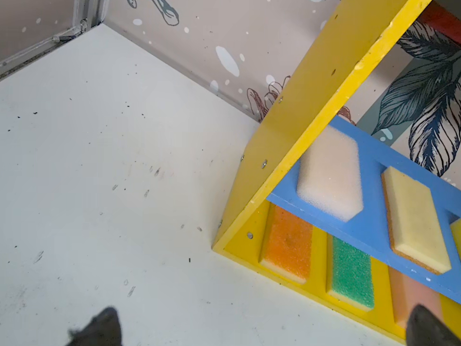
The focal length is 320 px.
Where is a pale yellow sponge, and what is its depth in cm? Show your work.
Position in the image: (417, 239)
Endpoints: (397, 169), (424, 267)
Apparent span = √((424 − 397)² + (267 − 169)²) = 102 px
True span ≈ 12.0 cm
Distance = focal length × true span ÷ apparent span = 320 × 12.0 ÷ 102 = 37.6 cm
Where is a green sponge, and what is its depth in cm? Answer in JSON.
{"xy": [351, 287], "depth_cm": 45.4}
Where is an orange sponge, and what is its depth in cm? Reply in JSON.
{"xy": [287, 233], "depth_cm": 45.7}
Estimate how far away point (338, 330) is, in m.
0.441
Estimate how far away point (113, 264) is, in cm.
36.0
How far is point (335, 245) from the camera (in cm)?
49.1
